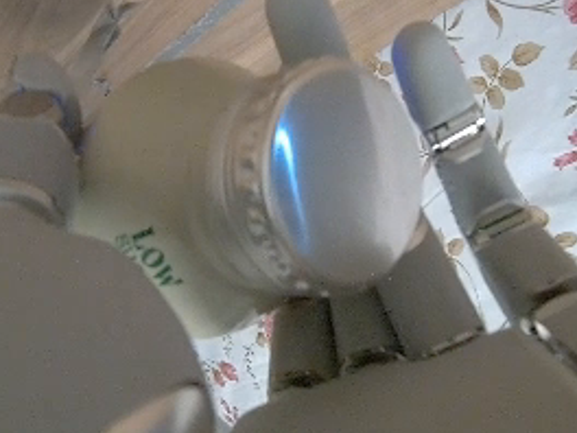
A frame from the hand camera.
Operator: Calculate the distance from point <169, 36> to point <519, 77>. Give it in centimeters. Return JSON.
Robot: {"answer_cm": 32.3}
Operator: Find the difference in distance from the camera, point <473, 71> versus point <228, 31>. Give it in centimeters. Return JSON.
Robot: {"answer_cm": 11.2}
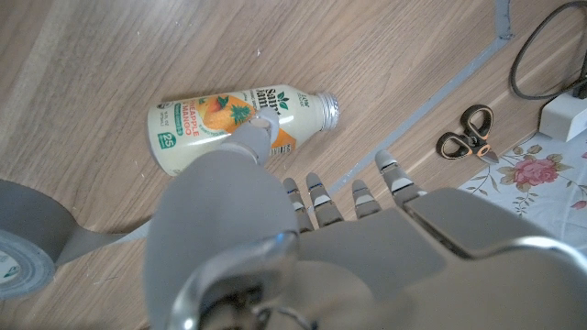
Operator: Calculate the distance from point <521, 161> to the scissors @ <467, 135>. Give it in centimeters. Return JSON.
Robot: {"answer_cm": 19.0}
Operator: Find the difference in distance from the camera, the scissors @ <467, 135> versus point <437, 26>. Give it in centimeters. Return JSON.
Robot: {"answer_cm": 13.2}
